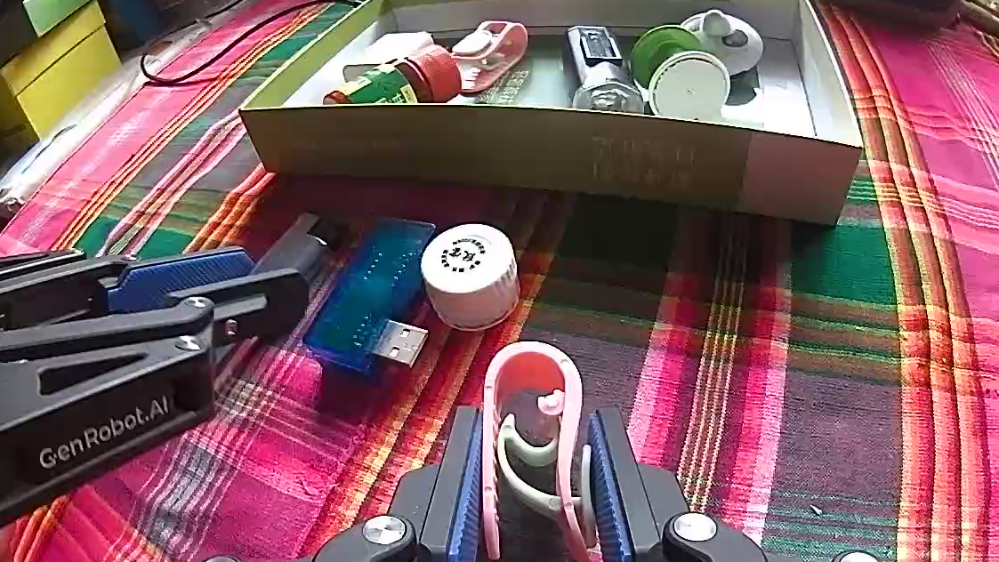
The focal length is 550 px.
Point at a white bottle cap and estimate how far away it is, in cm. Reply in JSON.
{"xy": [468, 266], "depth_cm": 15.3}
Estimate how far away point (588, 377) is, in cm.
14.7
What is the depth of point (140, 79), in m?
0.399
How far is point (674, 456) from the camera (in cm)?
12.9
